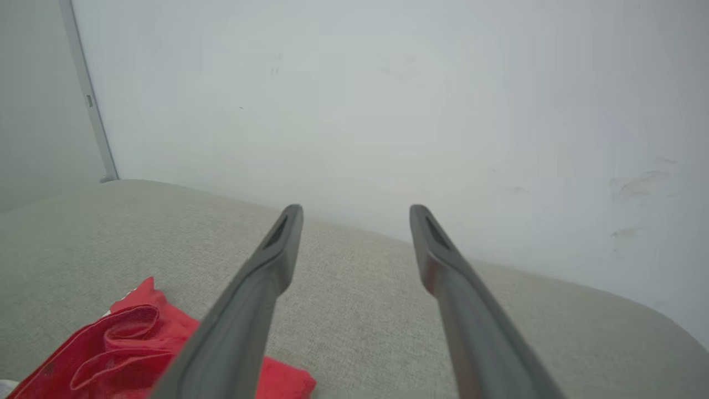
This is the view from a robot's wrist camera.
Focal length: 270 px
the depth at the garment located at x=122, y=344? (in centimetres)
19.5 cm or so.
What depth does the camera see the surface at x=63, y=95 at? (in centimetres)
Estimated at 78.8 cm.
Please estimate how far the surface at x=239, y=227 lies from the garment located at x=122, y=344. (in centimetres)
Around 26.1 cm, point to point.
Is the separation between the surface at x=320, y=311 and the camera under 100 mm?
No.
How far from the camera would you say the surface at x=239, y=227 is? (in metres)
0.448 m from the camera.
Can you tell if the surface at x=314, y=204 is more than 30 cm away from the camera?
Yes.
